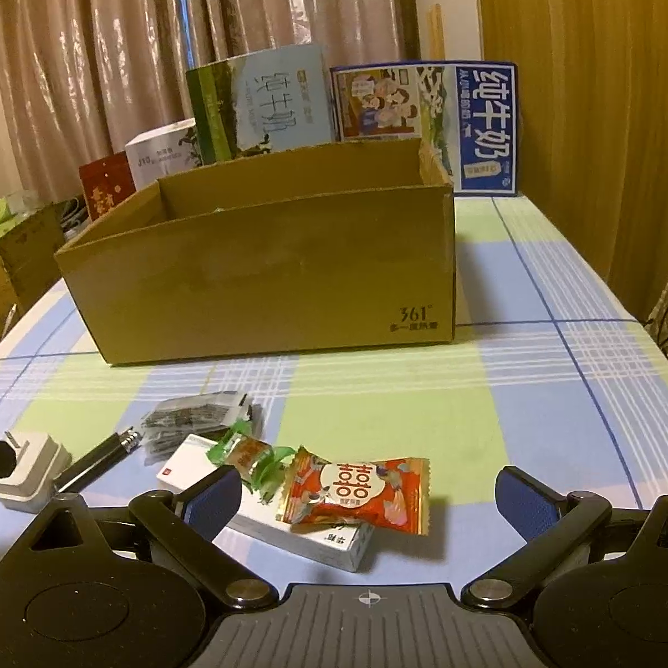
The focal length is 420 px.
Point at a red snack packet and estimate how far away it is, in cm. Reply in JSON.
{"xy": [386, 494], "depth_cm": 18.4}
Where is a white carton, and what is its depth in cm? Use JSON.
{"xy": [337, 546], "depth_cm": 17.9}
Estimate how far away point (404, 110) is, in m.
0.538
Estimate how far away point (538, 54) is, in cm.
52.2
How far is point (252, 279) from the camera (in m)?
0.296
